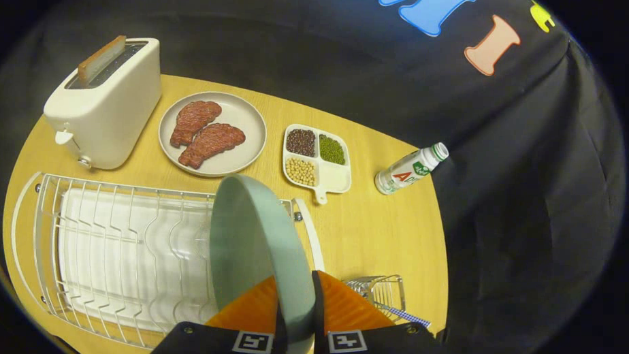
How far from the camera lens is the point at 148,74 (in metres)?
0.246

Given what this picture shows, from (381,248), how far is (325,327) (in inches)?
16.05

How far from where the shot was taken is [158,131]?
11.96 inches

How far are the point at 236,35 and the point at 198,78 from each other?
0.179 metres

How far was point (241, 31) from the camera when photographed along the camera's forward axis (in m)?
0.383

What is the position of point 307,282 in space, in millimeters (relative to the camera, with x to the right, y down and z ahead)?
(-3, 59, 98)

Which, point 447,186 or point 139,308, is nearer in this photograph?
point 139,308

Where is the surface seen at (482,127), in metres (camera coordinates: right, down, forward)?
(0.699, -0.245, 0.713)

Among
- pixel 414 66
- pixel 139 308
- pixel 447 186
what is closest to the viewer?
pixel 139 308

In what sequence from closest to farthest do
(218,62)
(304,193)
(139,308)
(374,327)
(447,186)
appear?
(374,327) < (139,308) < (304,193) < (218,62) < (447,186)

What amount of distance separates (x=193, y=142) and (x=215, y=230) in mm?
197

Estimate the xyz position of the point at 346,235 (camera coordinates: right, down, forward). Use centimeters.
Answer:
(6.3, 13.0, 41.9)

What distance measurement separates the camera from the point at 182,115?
34.8cm

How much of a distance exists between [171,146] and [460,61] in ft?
2.563

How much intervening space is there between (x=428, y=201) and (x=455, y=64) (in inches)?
19.75

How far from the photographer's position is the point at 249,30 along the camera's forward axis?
15.15 inches

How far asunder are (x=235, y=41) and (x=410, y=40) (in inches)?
17.09

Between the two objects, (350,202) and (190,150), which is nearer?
(190,150)

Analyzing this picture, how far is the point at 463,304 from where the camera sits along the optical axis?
2.279 ft

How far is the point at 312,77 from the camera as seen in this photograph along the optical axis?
1.818ft

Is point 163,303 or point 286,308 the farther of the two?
point 163,303

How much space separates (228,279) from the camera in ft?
0.693

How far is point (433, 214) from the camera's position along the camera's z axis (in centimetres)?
59.8
